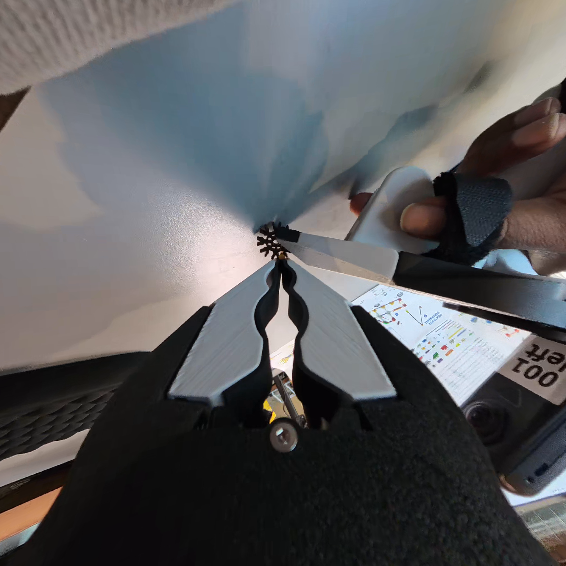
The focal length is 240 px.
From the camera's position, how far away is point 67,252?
0.095m

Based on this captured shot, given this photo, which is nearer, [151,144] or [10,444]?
[151,144]

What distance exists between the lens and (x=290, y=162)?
0.110 m

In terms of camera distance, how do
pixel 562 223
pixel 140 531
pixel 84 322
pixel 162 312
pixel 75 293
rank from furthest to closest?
1. pixel 162 312
2. pixel 84 322
3. pixel 75 293
4. pixel 562 223
5. pixel 140 531

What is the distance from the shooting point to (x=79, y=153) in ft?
0.233

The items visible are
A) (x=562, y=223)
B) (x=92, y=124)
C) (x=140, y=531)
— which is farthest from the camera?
(x=562, y=223)

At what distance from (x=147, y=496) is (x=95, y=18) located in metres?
0.099

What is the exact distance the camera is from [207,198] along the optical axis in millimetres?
105

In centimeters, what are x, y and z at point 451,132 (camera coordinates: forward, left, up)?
(14.9, -10.4, 9.3)

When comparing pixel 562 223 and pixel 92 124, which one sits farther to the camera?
pixel 562 223

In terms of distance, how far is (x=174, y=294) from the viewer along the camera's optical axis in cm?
15.2

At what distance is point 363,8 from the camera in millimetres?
74

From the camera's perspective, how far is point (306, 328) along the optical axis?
8.6cm

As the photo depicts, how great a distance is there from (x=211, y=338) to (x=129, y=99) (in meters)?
0.073

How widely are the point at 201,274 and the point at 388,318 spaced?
509 mm

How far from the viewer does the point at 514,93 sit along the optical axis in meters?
0.145

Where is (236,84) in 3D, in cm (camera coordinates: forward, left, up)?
(7.5, 1.4, 6.2)

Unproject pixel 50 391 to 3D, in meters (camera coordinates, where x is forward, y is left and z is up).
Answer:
(0.148, 0.144, -0.067)

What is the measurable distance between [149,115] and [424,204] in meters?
0.107

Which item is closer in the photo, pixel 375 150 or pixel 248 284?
pixel 248 284

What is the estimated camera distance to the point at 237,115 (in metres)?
0.083

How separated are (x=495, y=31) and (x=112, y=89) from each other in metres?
0.153

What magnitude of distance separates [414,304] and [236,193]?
21.75 inches
